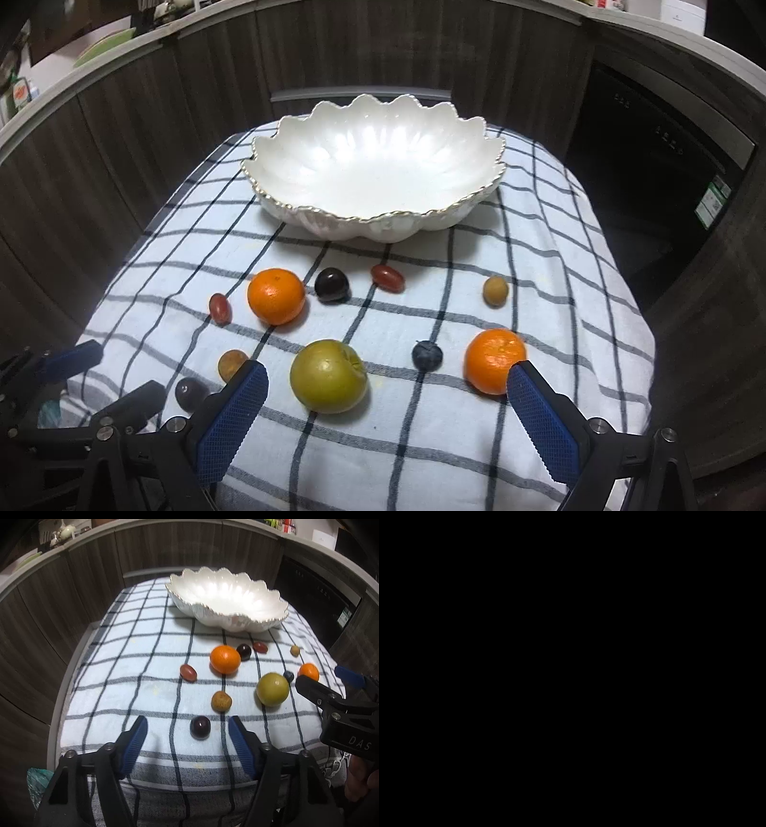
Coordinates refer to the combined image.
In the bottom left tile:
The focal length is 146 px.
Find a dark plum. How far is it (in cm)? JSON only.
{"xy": [200, 726], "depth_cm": 15.3}
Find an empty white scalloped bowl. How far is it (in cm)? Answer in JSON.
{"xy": [213, 613], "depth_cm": 20.7}
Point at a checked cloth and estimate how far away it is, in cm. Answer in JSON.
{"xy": [132, 666], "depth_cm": 22.0}
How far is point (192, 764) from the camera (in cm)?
14.8
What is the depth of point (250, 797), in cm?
12.9
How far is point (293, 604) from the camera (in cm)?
57.1
